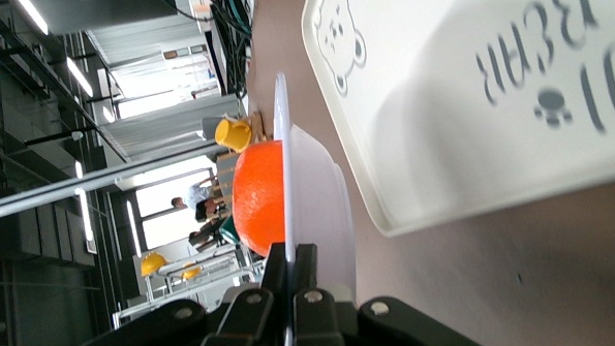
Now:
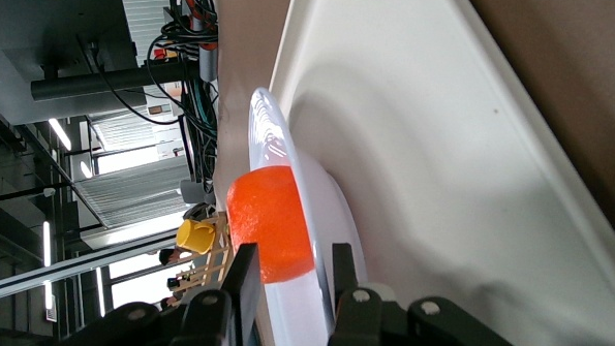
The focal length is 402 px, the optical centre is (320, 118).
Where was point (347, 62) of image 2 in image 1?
out of view
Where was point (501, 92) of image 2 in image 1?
out of view
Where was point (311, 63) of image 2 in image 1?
out of view
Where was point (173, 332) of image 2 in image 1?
on the gripper
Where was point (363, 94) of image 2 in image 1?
out of view
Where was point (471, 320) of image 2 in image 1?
on the gripper
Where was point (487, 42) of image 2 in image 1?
out of view
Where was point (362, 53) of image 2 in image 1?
out of view
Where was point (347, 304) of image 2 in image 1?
on the gripper
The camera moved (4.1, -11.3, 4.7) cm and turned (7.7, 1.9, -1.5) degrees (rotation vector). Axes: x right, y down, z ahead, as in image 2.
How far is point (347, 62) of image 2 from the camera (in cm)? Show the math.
Match in image 1: out of view, so can't triangulate
Depth by eye ~ 19.7 cm
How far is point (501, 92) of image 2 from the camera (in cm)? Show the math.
Match in image 1: out of view, so can't triangulate
Depth by eye ~ 10.1 cm
